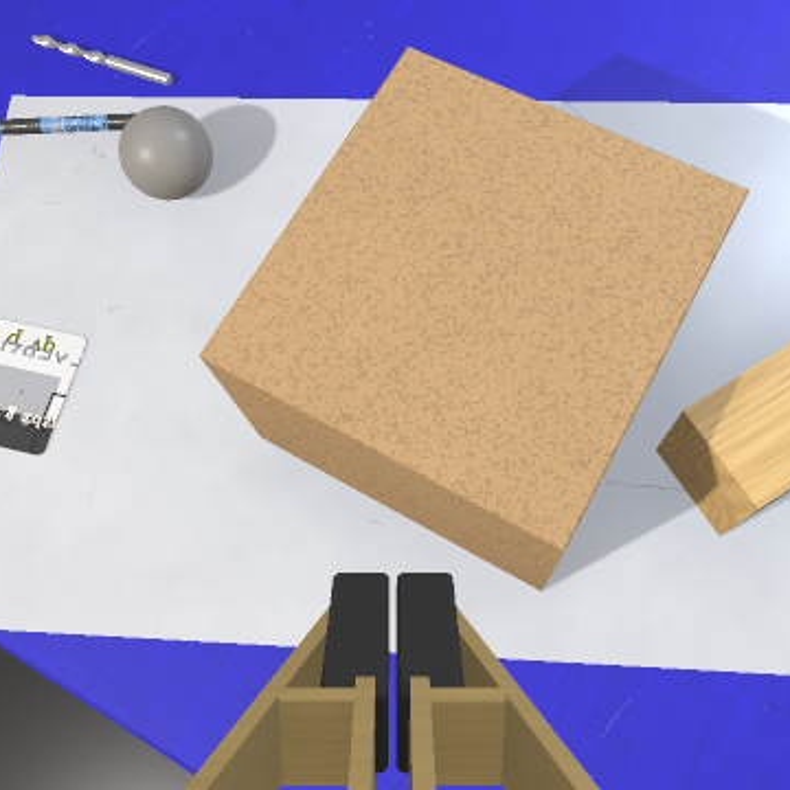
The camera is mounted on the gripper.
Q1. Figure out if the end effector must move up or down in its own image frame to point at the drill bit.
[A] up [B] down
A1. [A] up

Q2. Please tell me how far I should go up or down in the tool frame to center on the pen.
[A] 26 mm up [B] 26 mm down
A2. [A] 26 mm up

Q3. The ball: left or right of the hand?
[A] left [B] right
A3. [A] left

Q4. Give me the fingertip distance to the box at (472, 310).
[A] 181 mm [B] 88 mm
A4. [A] 181 mm

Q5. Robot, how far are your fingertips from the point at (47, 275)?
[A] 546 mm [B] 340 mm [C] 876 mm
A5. [B] 340 mm

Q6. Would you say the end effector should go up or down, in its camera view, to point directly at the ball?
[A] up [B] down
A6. [A] up

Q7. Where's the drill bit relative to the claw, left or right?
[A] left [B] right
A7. [A] left

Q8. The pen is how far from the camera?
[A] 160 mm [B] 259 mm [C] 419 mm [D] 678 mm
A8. [C] 419 mm

